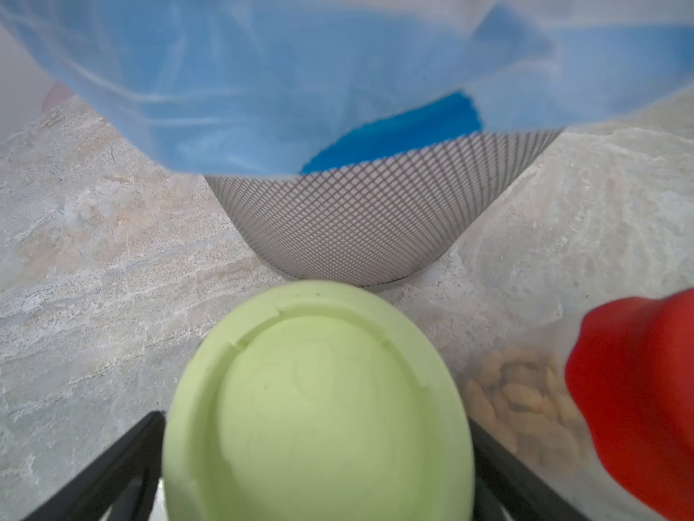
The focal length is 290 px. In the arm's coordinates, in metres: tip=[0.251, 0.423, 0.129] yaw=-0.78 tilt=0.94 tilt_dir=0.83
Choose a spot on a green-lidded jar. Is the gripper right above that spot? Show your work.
Green-lidded jar: pixel (314, 360)
Where the gripper would land: (312, 427)
Gap right in the picture ≈ 0.001 m
Gap up in the picture ≈ 0.016 m
Picture right, in the arm's axes = (cos(yaw), sin(yaw)) = (cos(-0.78), sin(-0.78)) = (0.711, -0.703)
Picture up, in the arm's axes = (-sin(yaw), cos(yaw)) = (0.703, 0.711)
Move = gap right * picture right + gap up * picture up = 0.001 * (0.711, -0.703) + 0.016 * (0.703, 0.711) = (0.012, 0.011) m
Goal = tip + move = (0.251, 0.423) + (0.012, 0.011) = (0.263, 0.434) m
Distance to move = sqrt(0.012^2 + 0.011^2) = 0.016 m
Lined up (within 0.02 m)? 0.016 < 0.02, so yes
